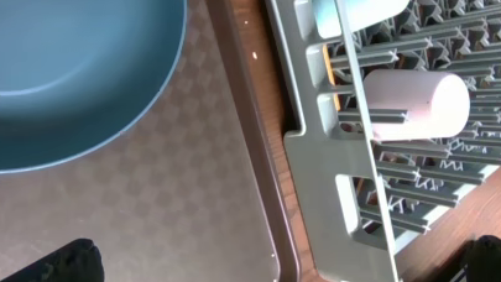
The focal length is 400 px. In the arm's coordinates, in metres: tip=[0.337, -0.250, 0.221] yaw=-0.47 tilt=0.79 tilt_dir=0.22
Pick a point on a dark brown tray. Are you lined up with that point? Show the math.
Dark brown tray: at (170, 196)
Spot straight below the gripper: (78, 167)
Offset right in the picture ≈ 0.065 m
Offset up in the picture ≈ -0.026 m
Picture right, in the arm's axes = (cos(yaw), sin(yaw)) = (cos(-0.47), sin(-0.47)) = (0.892, -0.453)
Picture up, in the arm's axes = (-sin(yaw), cos(yaw)) = (0.453, 0.892)
Move = offset right * picture right + offset up * picture up = 0.065 * (0.892, -0.453) + (-0.026) * (0.453, 0.892) = (0.046, -0.053) m
Target = tip + move = (0.337, -0.250) + (0.046, -0.053) = (0.383, -0.303) m
Distance to move = sqrt(0.046^2 + (-0.053)^2) = 0.070 m
Lined up (within 0.02 m)? 0.070 >= 0.02, so no
